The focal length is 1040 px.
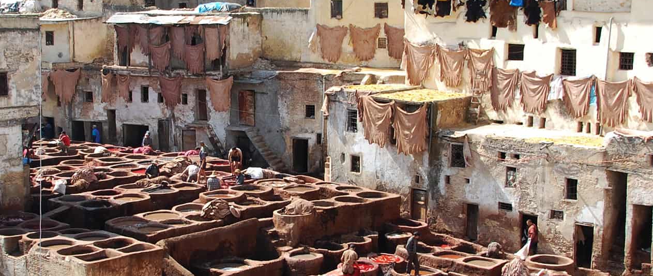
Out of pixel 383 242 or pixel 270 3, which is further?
pixel 270 3

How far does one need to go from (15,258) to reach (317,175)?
1800cm

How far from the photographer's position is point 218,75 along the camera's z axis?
46.9m

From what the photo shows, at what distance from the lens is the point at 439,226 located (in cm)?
3843

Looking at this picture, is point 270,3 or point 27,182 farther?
point 270,3

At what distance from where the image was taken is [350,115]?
41045 mm

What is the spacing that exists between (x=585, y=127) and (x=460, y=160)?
4.43 metres

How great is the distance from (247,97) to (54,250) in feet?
66.3

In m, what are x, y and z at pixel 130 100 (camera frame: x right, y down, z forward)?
(-9.39, -1.81, 49.48)

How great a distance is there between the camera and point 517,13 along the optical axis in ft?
126

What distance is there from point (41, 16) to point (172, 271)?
78.2 feet

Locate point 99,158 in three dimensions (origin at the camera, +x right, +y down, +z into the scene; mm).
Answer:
(-9470, 856, 42952)

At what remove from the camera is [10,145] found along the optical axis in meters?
33.4

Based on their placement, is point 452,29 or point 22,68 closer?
point 22,68

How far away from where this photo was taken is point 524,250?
3424 cm

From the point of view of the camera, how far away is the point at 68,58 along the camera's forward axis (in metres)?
50.6

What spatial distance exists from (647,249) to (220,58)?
69.8 ft

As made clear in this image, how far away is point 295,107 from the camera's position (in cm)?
4595

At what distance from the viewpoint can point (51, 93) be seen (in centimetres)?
5063

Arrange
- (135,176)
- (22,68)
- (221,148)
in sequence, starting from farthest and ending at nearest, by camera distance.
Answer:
(221,148), (135,176), (22,68)

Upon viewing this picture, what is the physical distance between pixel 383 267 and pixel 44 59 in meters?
24.6

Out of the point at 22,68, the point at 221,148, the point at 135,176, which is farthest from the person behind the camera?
the point at 221,148

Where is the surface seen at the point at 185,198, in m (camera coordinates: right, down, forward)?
(-5.02, 2.14, 36.97)
